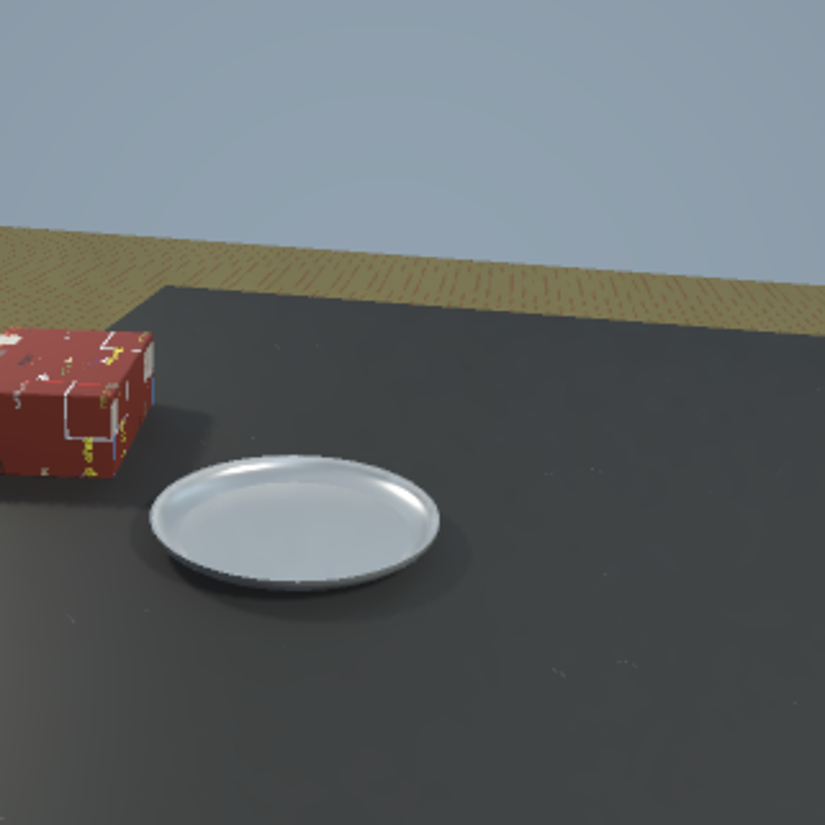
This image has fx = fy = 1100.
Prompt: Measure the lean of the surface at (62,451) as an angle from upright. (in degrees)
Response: approx. 0 deg

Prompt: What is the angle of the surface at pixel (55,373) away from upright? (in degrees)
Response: approx. 90 deg

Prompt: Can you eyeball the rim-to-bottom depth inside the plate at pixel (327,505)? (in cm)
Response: approx. 1.2 cm

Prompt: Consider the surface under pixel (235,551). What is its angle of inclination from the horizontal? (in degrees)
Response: approx. 0 deg

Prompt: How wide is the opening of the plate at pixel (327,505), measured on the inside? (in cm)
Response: approx. 15.5 cm

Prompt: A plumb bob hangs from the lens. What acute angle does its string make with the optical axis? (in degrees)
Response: approx. 70 deg

